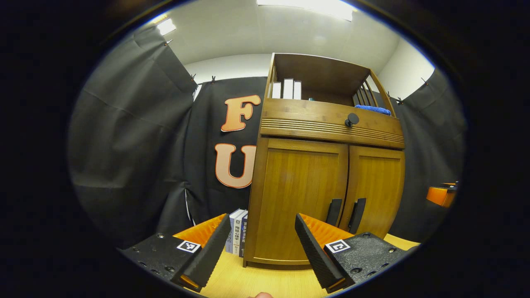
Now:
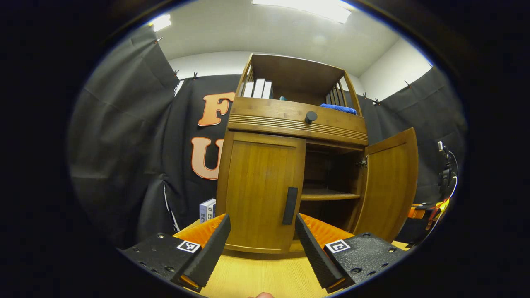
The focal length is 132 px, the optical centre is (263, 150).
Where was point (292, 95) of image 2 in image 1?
[320, 96]
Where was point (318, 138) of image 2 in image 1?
[359, 143]
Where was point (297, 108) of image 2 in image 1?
[335, 110]
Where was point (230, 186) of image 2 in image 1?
[265, 197]
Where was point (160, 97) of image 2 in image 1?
[178, 102]
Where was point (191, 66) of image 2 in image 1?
[208, 70]
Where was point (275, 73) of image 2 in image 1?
[301, 72]
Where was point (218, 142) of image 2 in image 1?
[244, 149]
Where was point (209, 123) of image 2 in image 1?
[233, 128]
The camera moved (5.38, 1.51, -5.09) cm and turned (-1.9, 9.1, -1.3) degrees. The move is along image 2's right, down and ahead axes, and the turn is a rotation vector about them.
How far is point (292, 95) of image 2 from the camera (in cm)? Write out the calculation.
Match in image 1: (320, 96)
Lens distortion: too large to triangulate
Depth by eye ≈ 87.7 cm
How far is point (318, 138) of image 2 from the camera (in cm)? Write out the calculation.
Match in image 1: (359, 143)
Lens distortion: too large to triangulate
Depth by eye ≈ 42.7 cm
